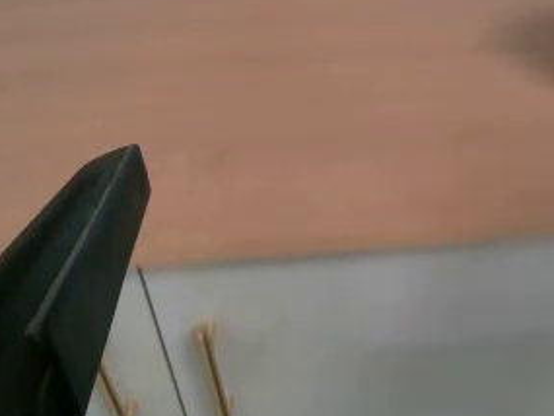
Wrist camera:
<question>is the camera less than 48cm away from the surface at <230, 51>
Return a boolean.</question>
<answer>false</answer>
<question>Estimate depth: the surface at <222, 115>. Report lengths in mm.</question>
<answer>528mm</answer>
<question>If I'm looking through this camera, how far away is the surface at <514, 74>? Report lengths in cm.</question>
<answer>55.1cm</answer>
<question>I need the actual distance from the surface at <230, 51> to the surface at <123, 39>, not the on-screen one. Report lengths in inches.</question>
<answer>4.8in</answer>
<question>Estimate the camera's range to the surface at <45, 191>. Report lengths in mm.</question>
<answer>463mm</answer>
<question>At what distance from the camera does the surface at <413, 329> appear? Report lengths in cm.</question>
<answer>48.3cm</answer>
